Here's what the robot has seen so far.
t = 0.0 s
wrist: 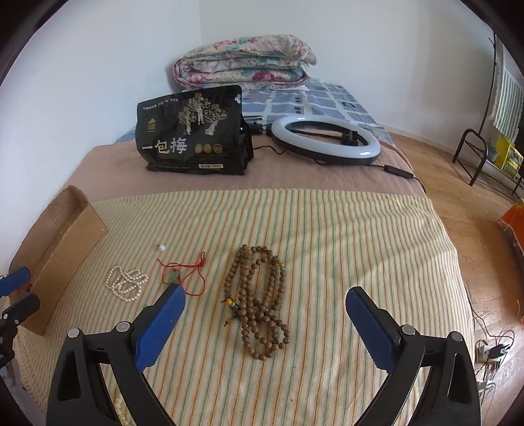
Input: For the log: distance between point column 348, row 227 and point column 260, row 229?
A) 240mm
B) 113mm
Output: B
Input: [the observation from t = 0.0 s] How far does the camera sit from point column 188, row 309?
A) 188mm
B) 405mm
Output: A
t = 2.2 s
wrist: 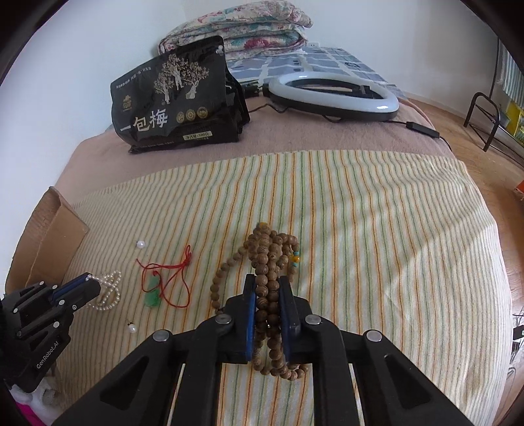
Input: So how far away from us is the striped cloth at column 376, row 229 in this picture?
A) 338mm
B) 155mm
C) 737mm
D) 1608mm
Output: B
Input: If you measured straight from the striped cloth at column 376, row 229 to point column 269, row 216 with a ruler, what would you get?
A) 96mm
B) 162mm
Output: A
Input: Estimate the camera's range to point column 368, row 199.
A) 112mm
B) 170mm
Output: B
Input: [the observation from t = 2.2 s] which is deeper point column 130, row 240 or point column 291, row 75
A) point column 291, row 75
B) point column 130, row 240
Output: A
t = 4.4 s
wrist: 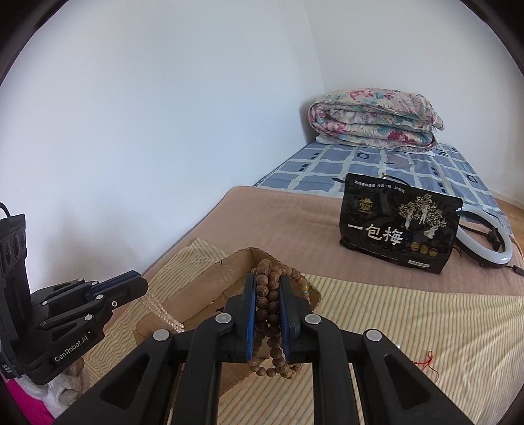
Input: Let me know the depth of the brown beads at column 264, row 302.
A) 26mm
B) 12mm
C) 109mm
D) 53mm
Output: C
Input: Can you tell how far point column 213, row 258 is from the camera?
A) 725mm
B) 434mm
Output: B
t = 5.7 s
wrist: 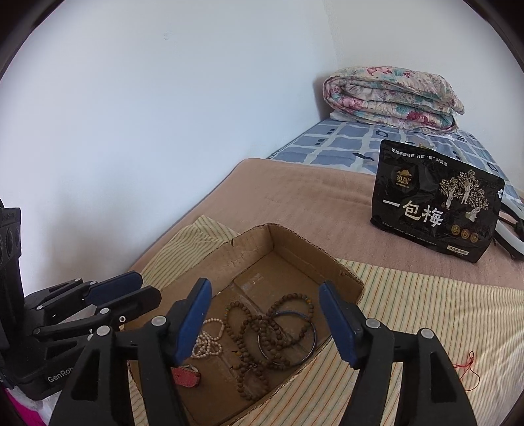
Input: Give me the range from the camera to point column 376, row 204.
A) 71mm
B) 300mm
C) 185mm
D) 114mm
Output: B
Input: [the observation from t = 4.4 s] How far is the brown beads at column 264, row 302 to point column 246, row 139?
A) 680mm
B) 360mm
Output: A
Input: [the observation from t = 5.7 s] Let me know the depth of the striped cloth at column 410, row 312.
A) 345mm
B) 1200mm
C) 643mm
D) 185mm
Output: D
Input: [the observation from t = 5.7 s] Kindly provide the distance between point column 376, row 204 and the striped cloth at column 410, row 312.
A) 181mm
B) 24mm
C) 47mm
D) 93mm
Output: A
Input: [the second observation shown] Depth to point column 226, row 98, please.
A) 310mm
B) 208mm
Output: B
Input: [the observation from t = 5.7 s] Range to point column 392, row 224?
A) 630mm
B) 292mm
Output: B
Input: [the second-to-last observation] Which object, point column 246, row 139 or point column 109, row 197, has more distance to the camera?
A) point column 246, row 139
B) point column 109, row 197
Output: A
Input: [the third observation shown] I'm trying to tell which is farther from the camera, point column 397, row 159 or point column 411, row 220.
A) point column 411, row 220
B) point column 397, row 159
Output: B
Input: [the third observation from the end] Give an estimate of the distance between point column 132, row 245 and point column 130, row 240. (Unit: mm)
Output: 8mm.
